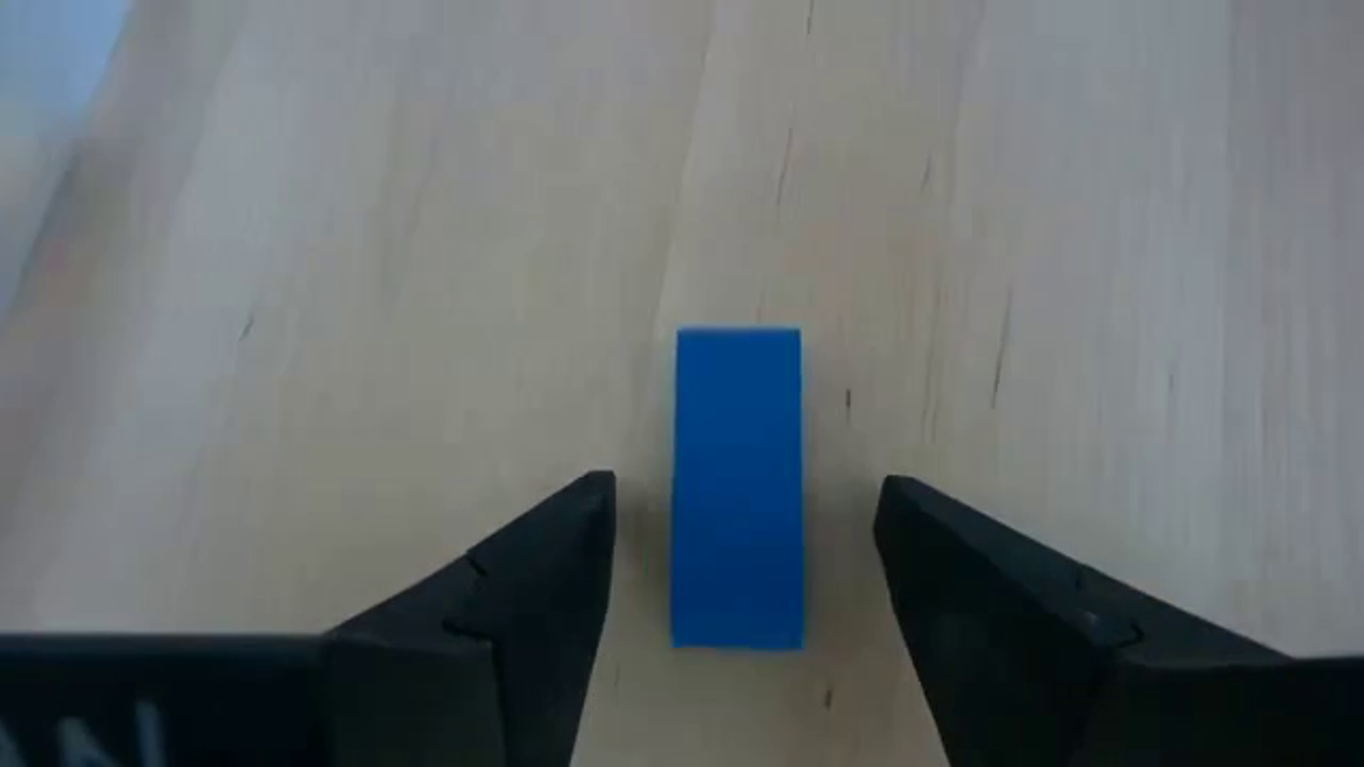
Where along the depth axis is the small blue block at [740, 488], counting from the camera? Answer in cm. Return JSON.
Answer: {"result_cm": 10.4}
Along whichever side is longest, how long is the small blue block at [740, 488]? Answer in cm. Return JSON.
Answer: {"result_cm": 4.8}
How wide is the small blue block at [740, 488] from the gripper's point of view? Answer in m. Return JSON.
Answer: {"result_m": 0.020}
